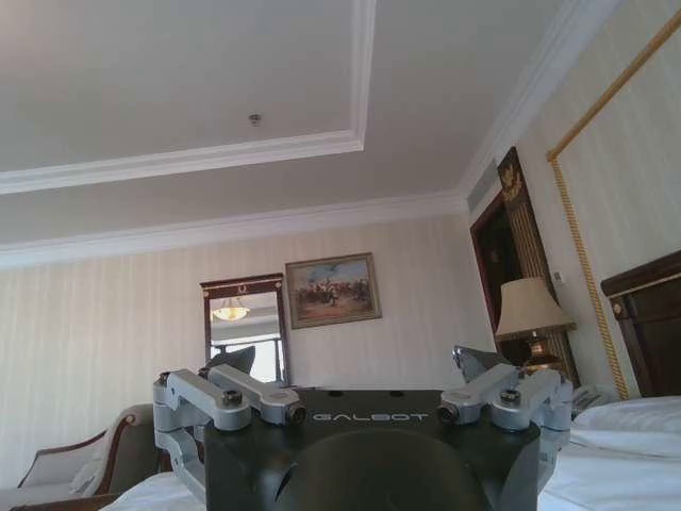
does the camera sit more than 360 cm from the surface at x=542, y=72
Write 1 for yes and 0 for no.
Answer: 0
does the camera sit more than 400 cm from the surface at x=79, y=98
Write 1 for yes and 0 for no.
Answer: 0
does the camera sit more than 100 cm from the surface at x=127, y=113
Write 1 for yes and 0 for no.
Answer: 1
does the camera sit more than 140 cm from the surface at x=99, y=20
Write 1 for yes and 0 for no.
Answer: 1
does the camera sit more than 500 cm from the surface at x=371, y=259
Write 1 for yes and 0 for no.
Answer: 0
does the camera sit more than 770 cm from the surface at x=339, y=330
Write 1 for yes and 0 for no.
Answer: 0
